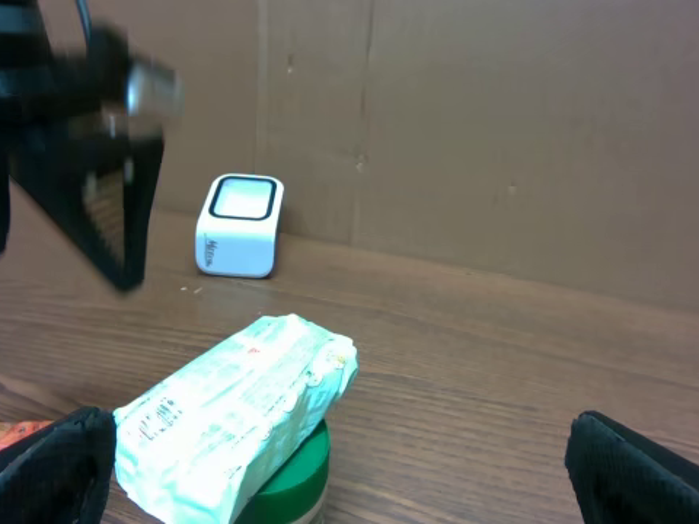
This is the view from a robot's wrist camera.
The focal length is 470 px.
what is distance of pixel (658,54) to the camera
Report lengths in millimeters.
470 mm
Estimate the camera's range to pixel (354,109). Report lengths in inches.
22.9 in
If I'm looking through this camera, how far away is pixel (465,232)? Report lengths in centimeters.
60.1 cm
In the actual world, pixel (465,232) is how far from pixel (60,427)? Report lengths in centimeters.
56.1 cm
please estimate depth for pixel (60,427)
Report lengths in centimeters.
8.0 cm
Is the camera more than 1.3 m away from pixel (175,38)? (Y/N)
N
